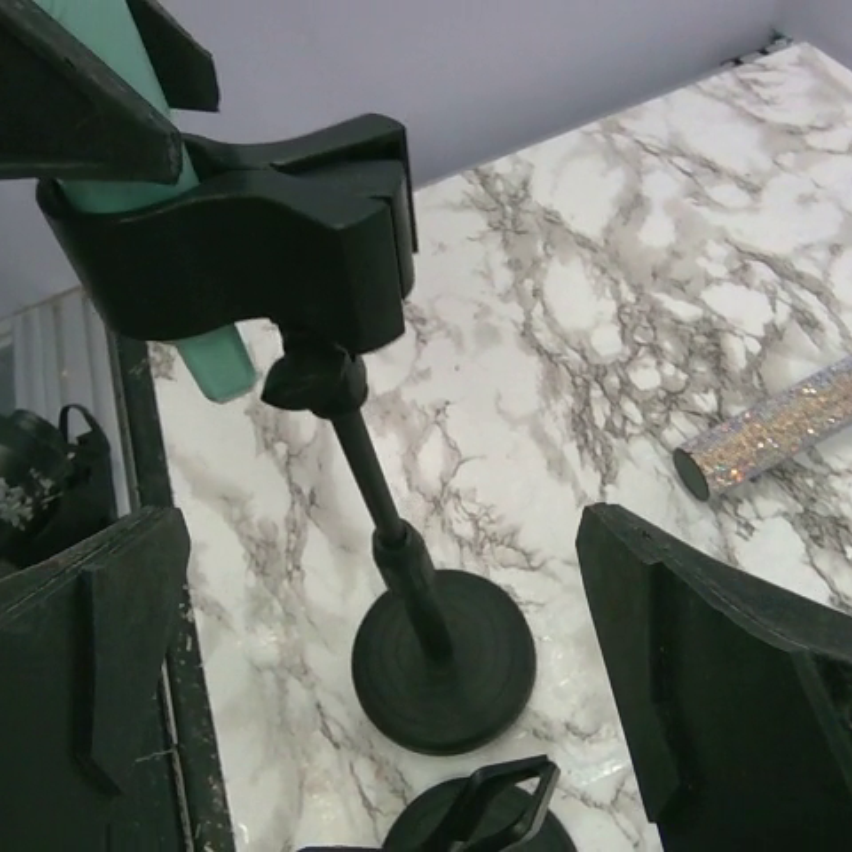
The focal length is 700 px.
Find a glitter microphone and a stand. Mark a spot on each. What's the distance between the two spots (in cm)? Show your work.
Glitter microphone: at (757, 439), depth ≈ 42.8 cm
Stand: at (442, 646), depth ≈ 39.8 cm
Gap in the image plane ≈ 22.9 cm
Depth gap = 42.8 - 39.8 = 3.0 cm
Total distance = sqrt(gap in the image plane^2 + depth gap^2) = sqrt(22.9^2 + 3.0^2) = 23.1 cm
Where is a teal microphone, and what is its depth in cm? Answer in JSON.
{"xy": [217, 355], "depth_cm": 20.9}
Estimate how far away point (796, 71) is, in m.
0.67
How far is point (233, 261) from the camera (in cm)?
18.0
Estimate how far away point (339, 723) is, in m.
0.42
